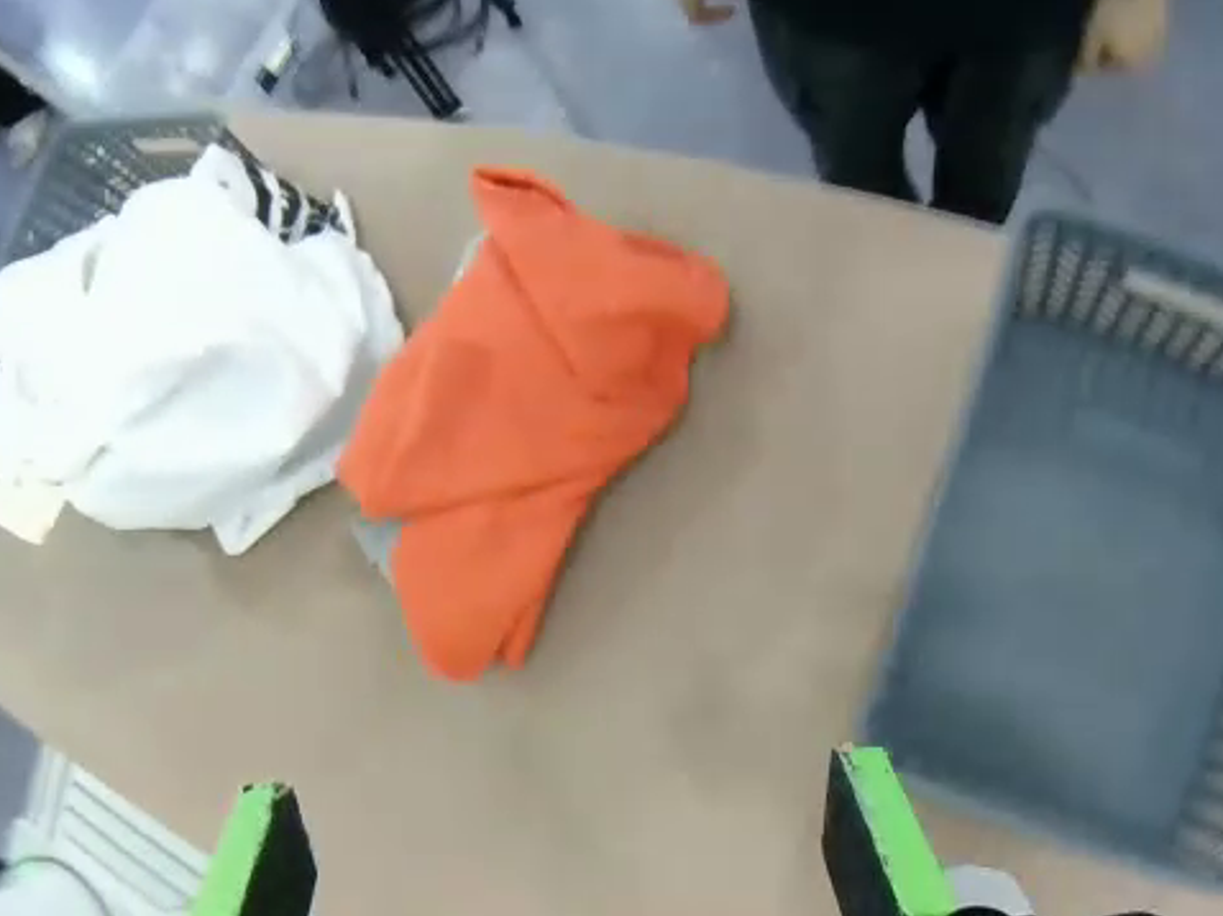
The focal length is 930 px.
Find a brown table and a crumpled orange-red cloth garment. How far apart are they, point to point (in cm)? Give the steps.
Brown table: pixel (761, 758), depth: about 54.6 cm
Crumpled orange-red cloth garment: pixel (528, 397), depth: about 53.7 cm
Difference across the image: about 25.5 cm
Depth difference = 54.6 - 53.7 = 0.9 cm
Distance = sqrt(difference across the image^2 + depth difference^2) = sqrt(25.5^2 + 0.9^2) = 25.5 cm
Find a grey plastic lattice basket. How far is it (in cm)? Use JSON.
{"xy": [1119, 553], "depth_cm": 50.3}
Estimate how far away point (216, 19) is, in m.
1.986
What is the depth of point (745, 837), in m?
0.541
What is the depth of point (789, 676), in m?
0.549
